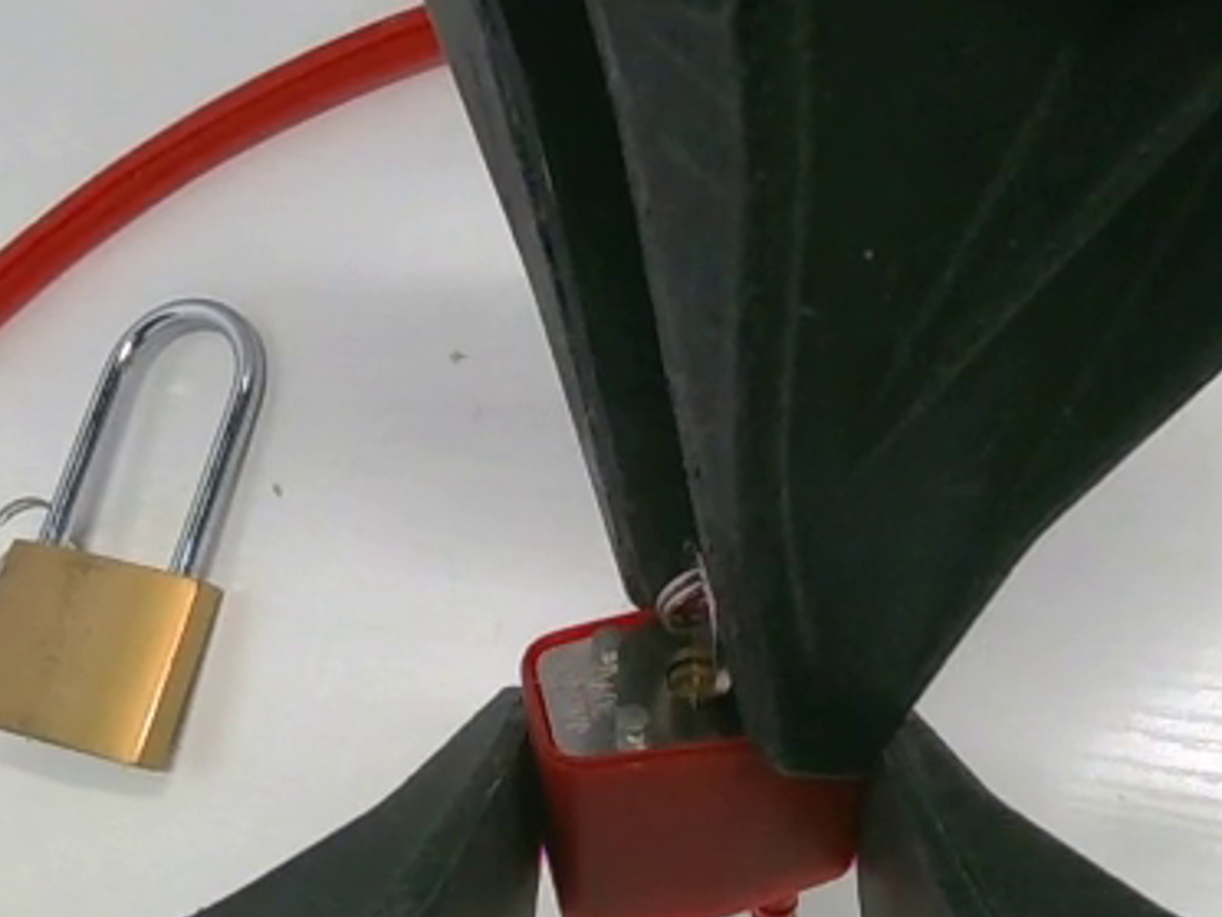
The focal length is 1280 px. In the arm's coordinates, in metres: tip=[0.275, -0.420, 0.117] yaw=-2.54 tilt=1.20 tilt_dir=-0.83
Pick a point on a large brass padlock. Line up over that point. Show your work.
Large brass padlock: at (90, 639)
Going straight down, the gripper lands at: (698, 716)
Gap right in the picture ≈ -0.181 m
Gap up in the picture ≈ 0.043 m
Picture right, in the arm's axes = (cos(yaw), sin(yaw)) = (cos(-2.54), sin(-2.54)) = (-0.824, -0.566)
Picture up, in the arm's axes = (-sin(yaw), cos(yaw)) = (0.566, -0.824)
Move = gap right × picture right + gap up × picture up = -0.181 × (-0.824, -0.566) + 0.043 × (0.566, -0.824) = (0.173, 0.067) m
Goal = tip + move = (0.275, -0.420) + (0.173, 0.067) = (0.448, -0.353) m
Distance to move = √(0.173² + 0.067²) = 0.186 m
Lined up before the move (within 0.02 m)? 0.186 ≥ 0.02, so no
